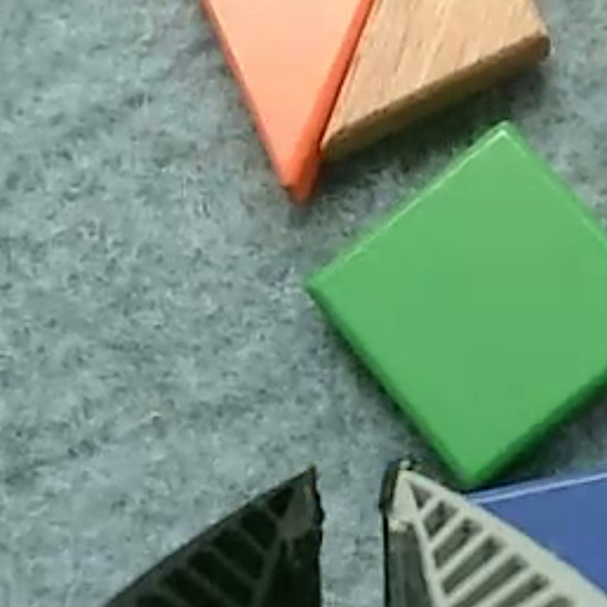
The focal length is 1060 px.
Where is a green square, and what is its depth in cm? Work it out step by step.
Pixel: (490, 302)
Edges: (386, 389), (596, 219)
Span in the image = √((596 - 386)² + (389 - 219)²) = 270 px
Actual span ≈ 3.5 cm
Depth = focal length × actual span / span in the image = 1060 × 3.5 / 270 = 13.7 cm
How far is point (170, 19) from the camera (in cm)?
16.1
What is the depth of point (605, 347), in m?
0.134
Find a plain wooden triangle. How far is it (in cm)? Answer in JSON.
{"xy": [455, 24], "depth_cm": 14.3}
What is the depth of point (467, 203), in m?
0.139
